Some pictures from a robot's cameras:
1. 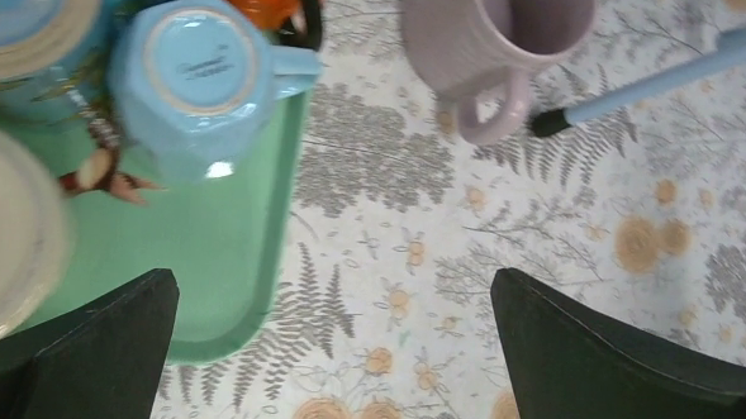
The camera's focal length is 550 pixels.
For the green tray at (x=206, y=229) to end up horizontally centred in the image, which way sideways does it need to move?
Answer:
right
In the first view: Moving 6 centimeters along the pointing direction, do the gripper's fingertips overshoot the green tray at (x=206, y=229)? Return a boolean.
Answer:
false
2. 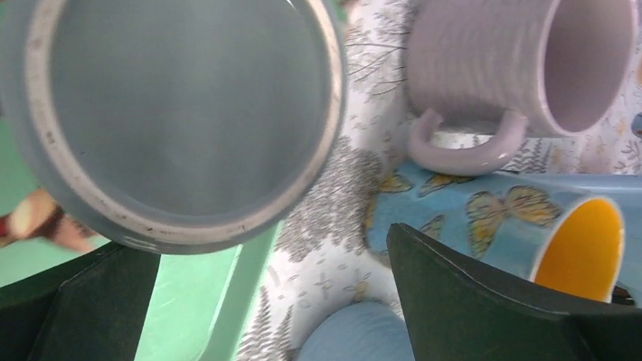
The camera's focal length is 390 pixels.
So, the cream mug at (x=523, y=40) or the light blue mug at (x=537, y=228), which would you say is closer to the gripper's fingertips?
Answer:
light blue mug
